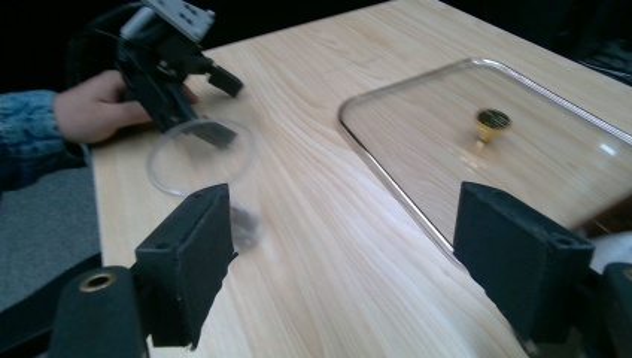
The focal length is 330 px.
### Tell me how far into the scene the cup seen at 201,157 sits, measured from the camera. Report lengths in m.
0.333

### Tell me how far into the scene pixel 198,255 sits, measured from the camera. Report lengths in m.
0.072

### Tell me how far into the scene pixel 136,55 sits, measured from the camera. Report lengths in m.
0.292

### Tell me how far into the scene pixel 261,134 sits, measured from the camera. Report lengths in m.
0.361

